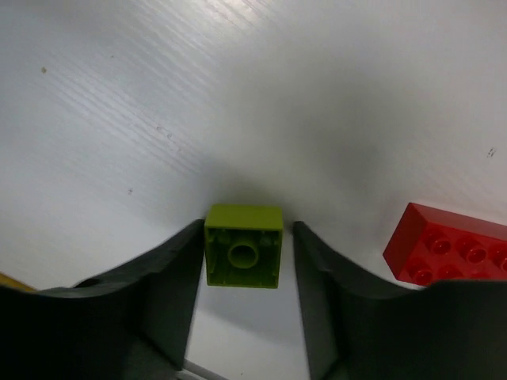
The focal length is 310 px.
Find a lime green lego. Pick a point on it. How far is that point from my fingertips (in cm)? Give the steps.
Where the fingertips would meet: pixel (248, 227), depth ≈ 14.9 cm
Lime green lego: pixel (242, 233), depth ≈ 13.6 cm
Ahead = object depth − fingertip depth = 13.6 − 14.9 = -1.3 cm
Right of the fingertips ≈ -0.2 cm
Down from the fingertips ≈ 0.1 cm
Distance = √(ahead² + right² + down²) = √((-1.3)² + (-0.2)² + 0.1²) = 1.3 cm
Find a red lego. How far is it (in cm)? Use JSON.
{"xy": [436, 245], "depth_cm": 13.0}
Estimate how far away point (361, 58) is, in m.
0.119
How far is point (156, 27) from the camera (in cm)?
11.5
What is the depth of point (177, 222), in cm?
15.1
